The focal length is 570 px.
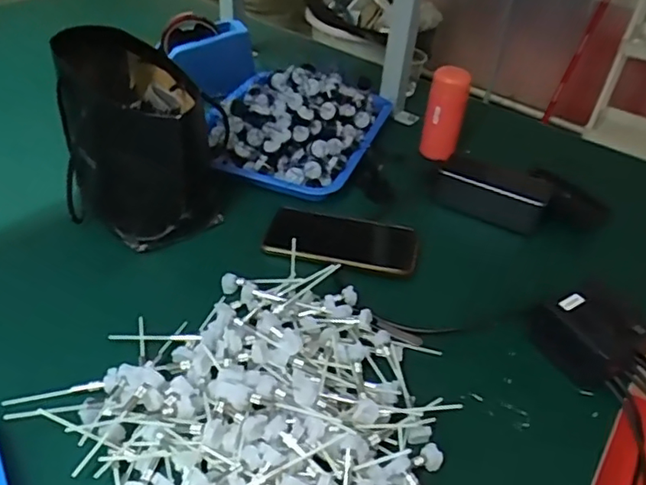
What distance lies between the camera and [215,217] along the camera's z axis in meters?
0.645

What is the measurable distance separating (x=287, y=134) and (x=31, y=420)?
42.8 cm

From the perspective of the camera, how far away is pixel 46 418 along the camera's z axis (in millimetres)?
419

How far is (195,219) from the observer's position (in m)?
0.617

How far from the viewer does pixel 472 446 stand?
17.56 inches

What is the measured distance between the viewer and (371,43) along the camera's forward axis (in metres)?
2.079

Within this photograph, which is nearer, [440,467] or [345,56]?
[440,467]

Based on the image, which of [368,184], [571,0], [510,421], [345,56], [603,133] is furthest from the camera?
[571,0]

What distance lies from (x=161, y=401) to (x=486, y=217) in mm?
433

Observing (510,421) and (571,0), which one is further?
(571,0)

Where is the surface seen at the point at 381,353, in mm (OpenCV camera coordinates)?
(53, 99, 508)

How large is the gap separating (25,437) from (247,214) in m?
0.335

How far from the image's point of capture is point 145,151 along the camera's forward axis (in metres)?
0.556

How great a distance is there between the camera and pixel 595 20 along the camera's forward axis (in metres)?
2.159

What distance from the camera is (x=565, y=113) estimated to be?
2.556 metres

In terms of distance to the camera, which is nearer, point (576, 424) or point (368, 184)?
point (576, 424)

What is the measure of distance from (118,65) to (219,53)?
228 mm

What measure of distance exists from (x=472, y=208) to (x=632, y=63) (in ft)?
5.742

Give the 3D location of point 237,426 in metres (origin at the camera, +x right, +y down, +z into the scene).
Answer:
(-0.062, 0.134, 0.416)

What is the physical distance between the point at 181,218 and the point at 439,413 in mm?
330

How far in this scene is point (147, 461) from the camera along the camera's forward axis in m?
0.415

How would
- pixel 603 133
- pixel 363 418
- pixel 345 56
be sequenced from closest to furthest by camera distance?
pixel 363 418 < pixel 345 56 < pixel 603 133

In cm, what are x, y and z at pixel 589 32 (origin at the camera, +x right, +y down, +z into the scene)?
(102.9, -81.0, 215.6)
